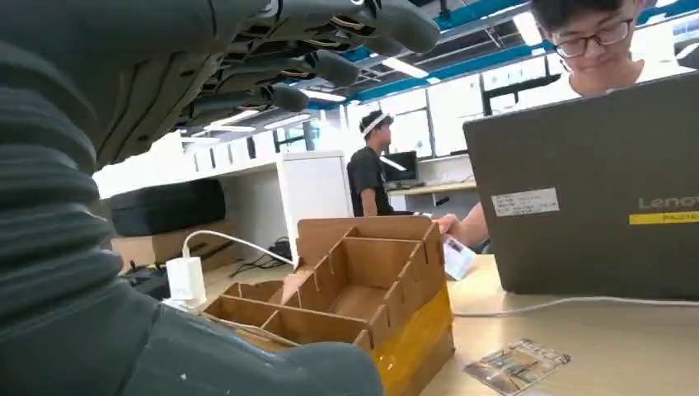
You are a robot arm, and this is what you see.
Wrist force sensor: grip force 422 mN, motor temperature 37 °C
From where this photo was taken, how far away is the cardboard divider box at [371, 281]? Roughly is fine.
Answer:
38 cm
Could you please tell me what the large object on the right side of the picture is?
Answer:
It is an open Lenovo laptop, seen from the back of its lid.
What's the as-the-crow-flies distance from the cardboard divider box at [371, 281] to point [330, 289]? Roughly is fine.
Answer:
4 cm
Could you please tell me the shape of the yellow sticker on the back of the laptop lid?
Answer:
A long, thin rectangle.
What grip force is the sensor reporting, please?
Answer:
422 mN
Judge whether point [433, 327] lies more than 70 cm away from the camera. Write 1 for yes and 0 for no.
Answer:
0
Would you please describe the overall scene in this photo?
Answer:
This is a bright indoor workspace with large windows and blue beams overhead, seen past a dark robotic hand. On the desk are an open-topped organiser, a laptop and a few small items. One person with glasses sits behind the laptop, and another person in dark clothing is further back.
